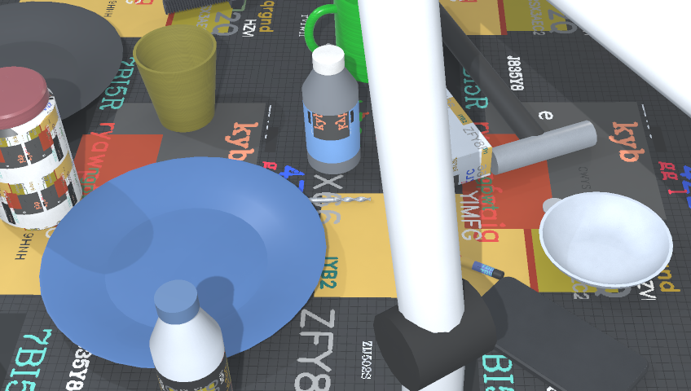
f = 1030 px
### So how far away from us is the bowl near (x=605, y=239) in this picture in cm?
94.7 centimeters.

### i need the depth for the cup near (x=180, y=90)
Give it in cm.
103.5 centimeters.

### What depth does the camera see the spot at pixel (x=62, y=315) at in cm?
88.5 centimeters.

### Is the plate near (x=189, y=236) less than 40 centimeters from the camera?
No.

